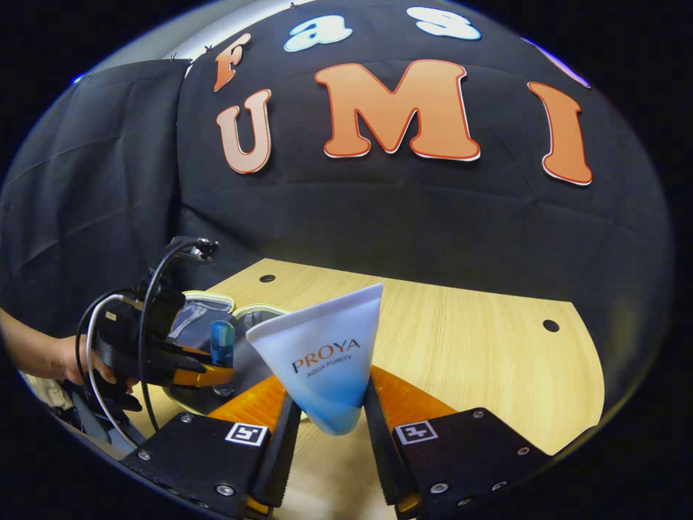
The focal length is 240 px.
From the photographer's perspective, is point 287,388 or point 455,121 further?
point 455,121

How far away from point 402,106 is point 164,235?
983mm

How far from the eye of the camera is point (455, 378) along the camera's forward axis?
32.5cm

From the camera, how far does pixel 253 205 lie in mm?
717

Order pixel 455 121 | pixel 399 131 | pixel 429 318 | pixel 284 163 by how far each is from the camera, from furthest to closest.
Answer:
1. pixel 284 163
2. pixel 429 318
3. pixel 399 131
4. pixel 455 121

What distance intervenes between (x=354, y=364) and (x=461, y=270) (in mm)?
549

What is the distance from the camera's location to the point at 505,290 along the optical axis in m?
0.52

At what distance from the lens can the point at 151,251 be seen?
67.4 centimetres

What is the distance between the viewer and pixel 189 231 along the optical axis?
891mm

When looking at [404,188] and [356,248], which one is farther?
[356,248]

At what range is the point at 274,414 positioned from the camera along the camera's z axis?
7.8cm

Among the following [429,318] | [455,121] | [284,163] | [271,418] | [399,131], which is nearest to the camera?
[271,418]

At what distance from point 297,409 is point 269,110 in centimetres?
73.4

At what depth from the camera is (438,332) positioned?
447 millimetres

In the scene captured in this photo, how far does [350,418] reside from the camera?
10.6 cm

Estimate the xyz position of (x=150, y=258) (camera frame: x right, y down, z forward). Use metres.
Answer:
(-0.766, -0.013, 0.671)

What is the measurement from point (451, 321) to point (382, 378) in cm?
42.9

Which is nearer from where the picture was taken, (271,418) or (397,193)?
(271,418)

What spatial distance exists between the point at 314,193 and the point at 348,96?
1.032 ft

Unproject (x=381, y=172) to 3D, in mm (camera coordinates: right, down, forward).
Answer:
(84, -229, 502)

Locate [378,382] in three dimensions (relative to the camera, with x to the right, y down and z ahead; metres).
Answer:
(0.019, 0.077, 0.112)

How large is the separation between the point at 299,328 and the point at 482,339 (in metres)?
0.48

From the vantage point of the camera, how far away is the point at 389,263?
2.100 feet
